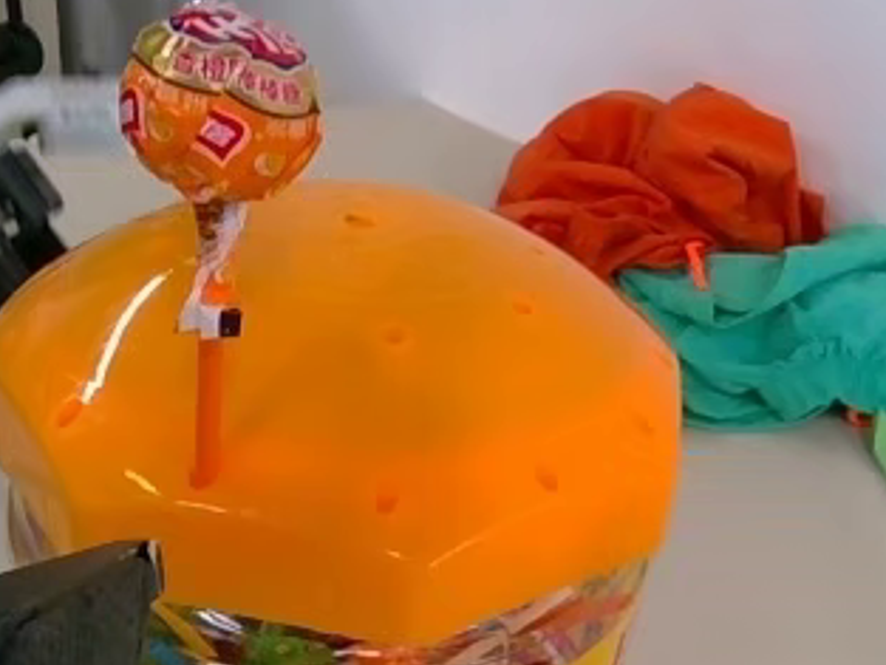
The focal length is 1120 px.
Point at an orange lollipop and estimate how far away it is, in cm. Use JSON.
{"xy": [219, 86], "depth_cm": 15.5}
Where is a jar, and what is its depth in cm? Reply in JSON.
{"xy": [389, 623], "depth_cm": 18.7}
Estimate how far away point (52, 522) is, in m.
0.193
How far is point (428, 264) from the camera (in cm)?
21.9
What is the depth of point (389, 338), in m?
0.200
